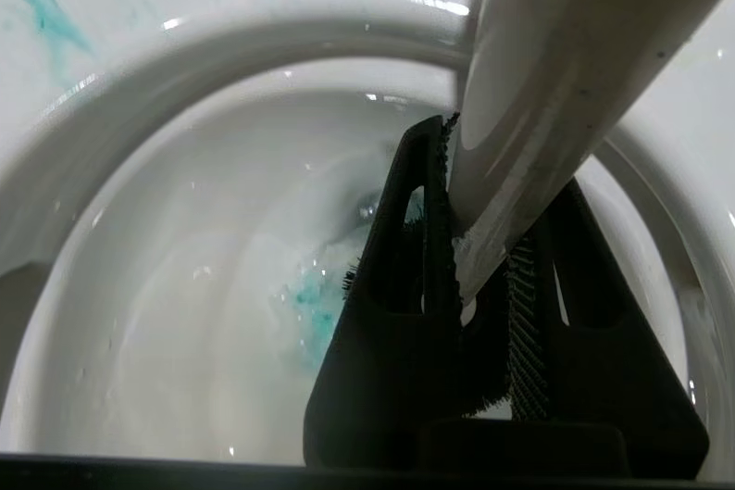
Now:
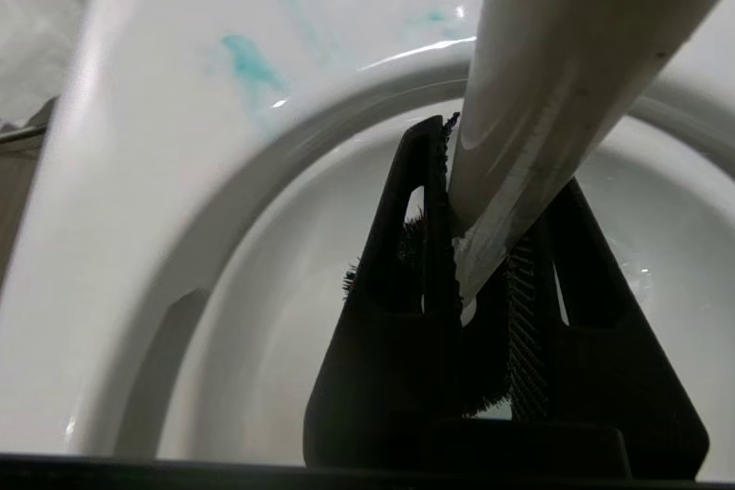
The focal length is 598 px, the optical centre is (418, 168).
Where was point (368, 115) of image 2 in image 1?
[203, 78]
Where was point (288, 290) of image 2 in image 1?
[146, 261]
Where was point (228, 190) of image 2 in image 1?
[39, 158]
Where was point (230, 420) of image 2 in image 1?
[84, 396]
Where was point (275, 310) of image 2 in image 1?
[133, 282]
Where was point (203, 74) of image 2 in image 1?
[1, 32]
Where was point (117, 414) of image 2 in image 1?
out of view
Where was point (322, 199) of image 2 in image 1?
[173, 166]
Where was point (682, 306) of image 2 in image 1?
hidden
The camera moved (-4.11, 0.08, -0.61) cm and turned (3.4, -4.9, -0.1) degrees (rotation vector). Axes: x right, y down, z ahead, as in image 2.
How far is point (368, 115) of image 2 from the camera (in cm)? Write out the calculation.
Match in image 1: (203, 78)
Lens distortion: small
With the camera's turn undone = (203, 78) rotated by (-3.4, 4.9, 0.1) degrees = (261, 116)
Shift in x = 261 − 368 = -107 px
Pixels from centre = 261 − 418 = -157 px
Depth = (focal length × move right − pixels from centre × move ahead) / shift = (598 × (-4.11) − (-157) × (-0.61)) / (-107) = (-2457.78 − 95.77) / (-107) = -2553.55 / (-107) = 23.9 cm
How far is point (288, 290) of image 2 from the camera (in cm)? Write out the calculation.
Match in image 1: (146, 261)
Lens distortion: small
With the camera's turn undone = (146, 261) rotated by (-3.4, 4.9, 0.1) degrees = (203, 293)
Shift in x = 203 − 288 = -85 px
Pixels from centre = 203 − 418 = -215 px
Depth = (focal length × move right − pixels from centre × move ahead) / shift = (598 × (-4.11) − (-215) × (-0.61)) / (-85) = (-2457.78 − 131.15) / (-85) = -2588.93 / (-85) = 30.5 cm
